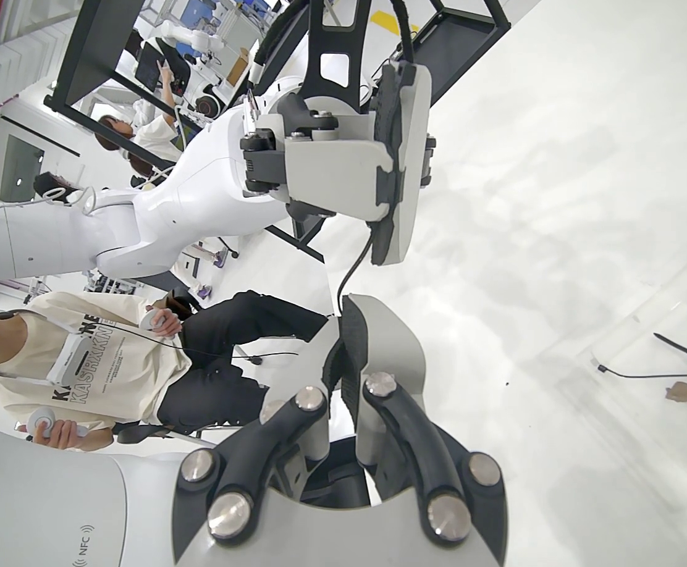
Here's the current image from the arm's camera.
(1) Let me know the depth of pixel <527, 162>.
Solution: 27.2 cm
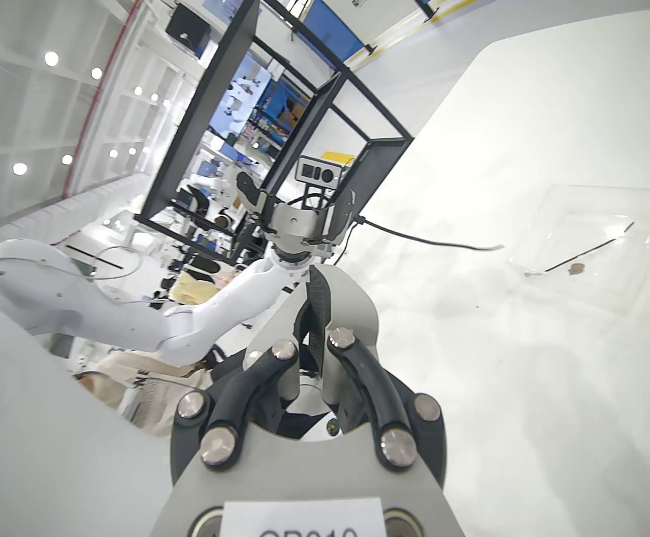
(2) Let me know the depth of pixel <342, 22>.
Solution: 321.2 cm
